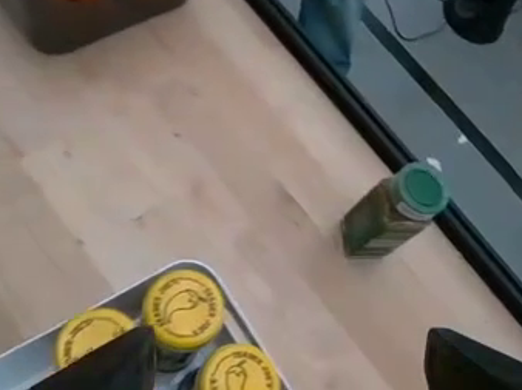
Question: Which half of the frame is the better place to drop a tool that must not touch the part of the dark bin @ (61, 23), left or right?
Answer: Right.

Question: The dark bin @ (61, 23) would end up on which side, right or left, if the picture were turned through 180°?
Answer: Right.

